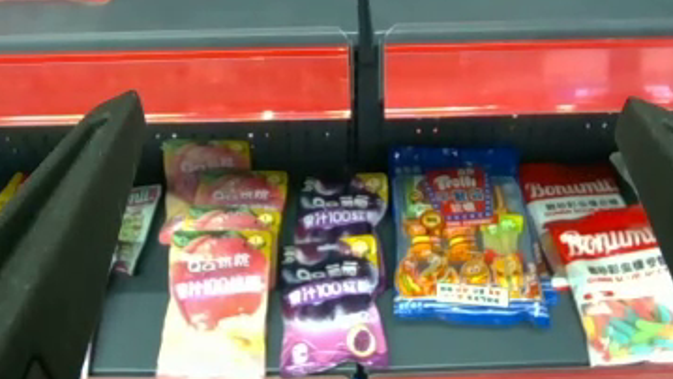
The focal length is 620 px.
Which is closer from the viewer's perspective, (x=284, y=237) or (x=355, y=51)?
(x=355, y=51)

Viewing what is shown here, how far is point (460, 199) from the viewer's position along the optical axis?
2.399 ft

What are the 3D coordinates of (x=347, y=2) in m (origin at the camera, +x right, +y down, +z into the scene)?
(0.007, -0.108, 0.351)

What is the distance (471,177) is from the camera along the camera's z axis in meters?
0.752

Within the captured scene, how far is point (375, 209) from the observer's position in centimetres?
74.6

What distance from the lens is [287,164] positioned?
81.4 centimetres

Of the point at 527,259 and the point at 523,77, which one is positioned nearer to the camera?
the point at 523,77

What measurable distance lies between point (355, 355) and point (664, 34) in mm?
429

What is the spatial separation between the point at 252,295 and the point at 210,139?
227 mm

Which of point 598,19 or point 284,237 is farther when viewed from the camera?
point 284,237

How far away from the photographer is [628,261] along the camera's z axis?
0.670m

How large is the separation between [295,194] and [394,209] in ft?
0.439

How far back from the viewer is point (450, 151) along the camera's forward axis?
2.572 feet

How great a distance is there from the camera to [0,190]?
33.06 inches

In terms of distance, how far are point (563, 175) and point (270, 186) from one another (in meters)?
0.375

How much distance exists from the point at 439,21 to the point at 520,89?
58mm

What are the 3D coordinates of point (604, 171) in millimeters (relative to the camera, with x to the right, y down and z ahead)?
(347, -23, 792)

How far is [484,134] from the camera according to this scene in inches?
31.25

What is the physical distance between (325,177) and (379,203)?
8.5cm

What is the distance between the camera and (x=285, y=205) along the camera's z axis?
0.776m

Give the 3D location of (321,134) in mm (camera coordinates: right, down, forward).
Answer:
(-19, -70, 788)
